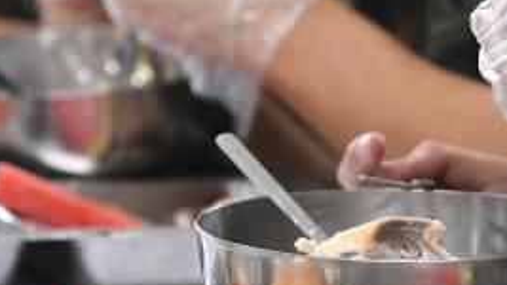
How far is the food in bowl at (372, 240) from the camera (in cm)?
456.2
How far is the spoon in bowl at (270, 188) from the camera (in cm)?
484.8
